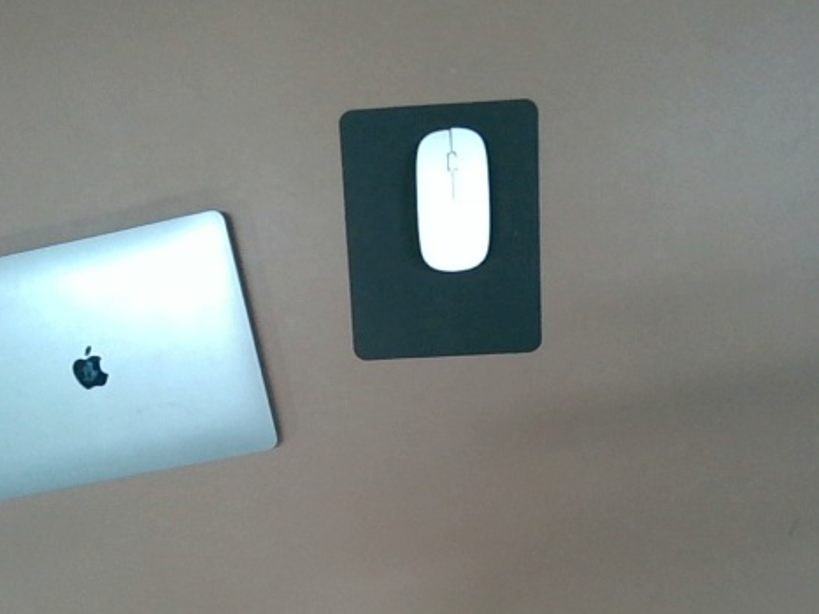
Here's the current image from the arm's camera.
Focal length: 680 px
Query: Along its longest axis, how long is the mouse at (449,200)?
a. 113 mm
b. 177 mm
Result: a
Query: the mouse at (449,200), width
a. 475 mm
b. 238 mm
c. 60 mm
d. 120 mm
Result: c
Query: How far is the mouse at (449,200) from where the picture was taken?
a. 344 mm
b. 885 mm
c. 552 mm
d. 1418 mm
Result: c
